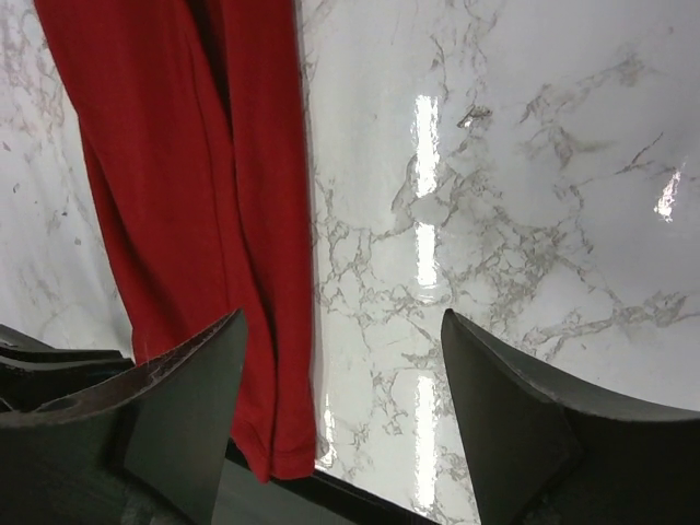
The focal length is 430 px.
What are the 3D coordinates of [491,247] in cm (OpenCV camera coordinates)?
(5.9, -0.7, 17.7)

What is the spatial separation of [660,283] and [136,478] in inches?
6.64

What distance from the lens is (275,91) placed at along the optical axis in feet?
0.639

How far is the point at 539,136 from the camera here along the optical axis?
0.503ft

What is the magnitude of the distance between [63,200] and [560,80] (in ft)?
1.193

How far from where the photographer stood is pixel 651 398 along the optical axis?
165 millimetres

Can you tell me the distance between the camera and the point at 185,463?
0.094 metres

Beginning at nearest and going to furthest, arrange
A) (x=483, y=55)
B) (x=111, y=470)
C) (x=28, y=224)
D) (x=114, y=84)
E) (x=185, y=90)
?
(x=111, y=470), (x=483, y=55), (x=185, y=90), (x=114, y=84), (x=28, y=224)

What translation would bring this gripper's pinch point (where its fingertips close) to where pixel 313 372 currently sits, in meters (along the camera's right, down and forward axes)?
(-0.019, 0.046, 0.112)

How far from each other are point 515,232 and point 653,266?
0.048 meters

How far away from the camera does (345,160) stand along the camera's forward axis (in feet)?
0.650

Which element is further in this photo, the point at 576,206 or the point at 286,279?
the point at 286,279

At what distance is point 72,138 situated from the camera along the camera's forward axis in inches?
12.11

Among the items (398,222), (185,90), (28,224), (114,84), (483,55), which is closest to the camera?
(483,55)

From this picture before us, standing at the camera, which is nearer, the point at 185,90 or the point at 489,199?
the point at 489,199

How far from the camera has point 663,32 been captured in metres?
0.127

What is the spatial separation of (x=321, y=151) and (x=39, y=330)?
1.472 ft

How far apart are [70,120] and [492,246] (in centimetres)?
30.1

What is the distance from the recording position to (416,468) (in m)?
0.245

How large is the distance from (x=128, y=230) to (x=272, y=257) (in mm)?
119

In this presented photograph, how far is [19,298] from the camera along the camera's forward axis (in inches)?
18.54

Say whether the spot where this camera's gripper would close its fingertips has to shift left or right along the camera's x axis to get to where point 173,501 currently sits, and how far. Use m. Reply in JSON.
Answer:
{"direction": "left", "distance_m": 0.034}

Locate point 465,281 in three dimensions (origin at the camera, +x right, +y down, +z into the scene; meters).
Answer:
(0.052, 0.008, 0.188)

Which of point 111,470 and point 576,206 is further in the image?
point 576,206

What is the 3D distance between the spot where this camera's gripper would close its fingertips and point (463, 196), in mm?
74

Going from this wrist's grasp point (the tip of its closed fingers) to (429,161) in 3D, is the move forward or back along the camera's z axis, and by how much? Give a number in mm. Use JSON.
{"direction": "forward", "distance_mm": 29}

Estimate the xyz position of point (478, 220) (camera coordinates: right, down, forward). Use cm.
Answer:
(5.4, -1.8, 17.6)
